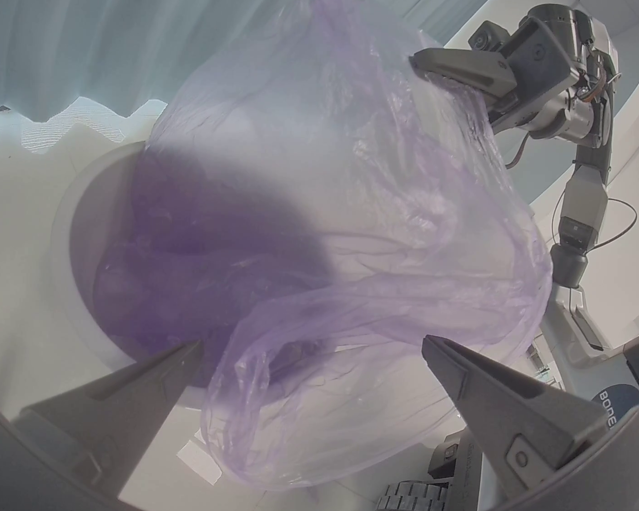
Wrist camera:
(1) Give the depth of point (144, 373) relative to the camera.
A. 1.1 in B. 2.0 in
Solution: B
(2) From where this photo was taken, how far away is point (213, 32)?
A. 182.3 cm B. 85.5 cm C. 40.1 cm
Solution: C
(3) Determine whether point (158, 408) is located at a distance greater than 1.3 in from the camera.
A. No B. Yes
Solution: B
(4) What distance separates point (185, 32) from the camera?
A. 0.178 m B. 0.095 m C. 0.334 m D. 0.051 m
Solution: C
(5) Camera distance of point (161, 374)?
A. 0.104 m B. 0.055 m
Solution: B
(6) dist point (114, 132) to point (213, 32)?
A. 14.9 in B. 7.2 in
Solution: A
